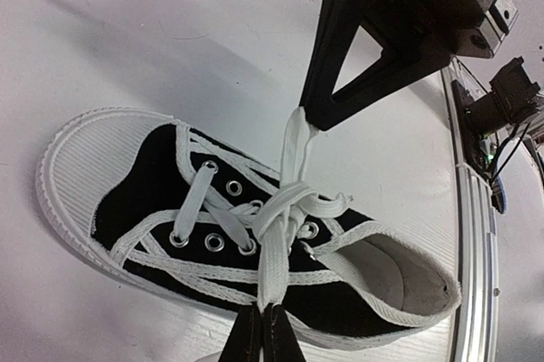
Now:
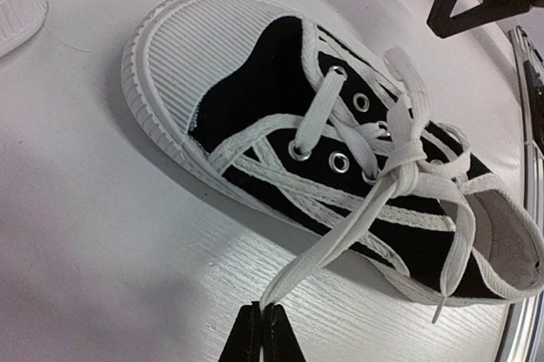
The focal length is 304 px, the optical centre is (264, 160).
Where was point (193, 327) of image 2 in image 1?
out of view
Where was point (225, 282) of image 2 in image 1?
[148, 356]
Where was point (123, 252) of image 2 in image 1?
[60, 339]
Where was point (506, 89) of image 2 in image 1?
[431, 116]
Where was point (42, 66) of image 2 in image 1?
out of view
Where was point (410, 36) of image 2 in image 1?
hidden
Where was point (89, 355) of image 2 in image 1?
out of view
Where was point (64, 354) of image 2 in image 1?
out of view
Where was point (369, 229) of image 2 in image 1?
hidden
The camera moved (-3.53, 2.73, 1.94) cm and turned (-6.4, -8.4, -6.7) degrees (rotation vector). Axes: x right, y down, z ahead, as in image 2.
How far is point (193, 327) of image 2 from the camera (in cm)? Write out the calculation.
In image 1: out of view, so can't triangulate
Depth ≈ 12.1 cm
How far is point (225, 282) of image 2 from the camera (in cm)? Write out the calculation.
In image 1: (148, 356)
Lens distortion: too large to triangulate
Depth ≈ 13.3 cm
